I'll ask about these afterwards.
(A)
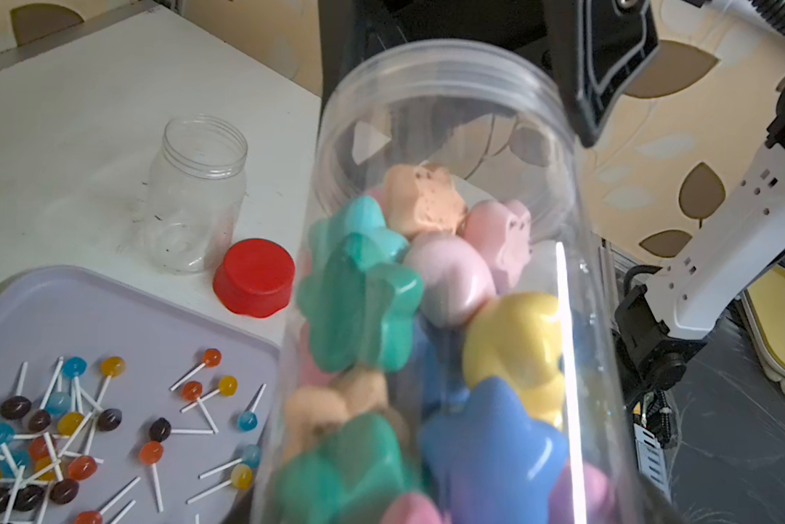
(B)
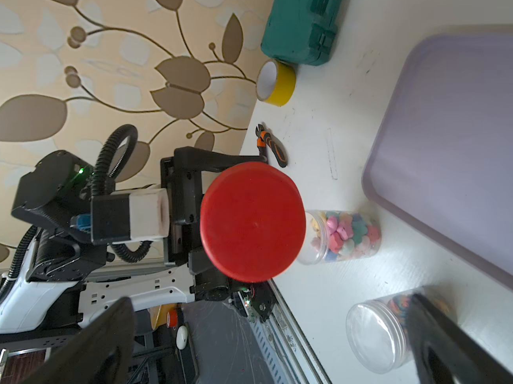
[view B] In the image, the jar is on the right.
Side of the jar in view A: left.
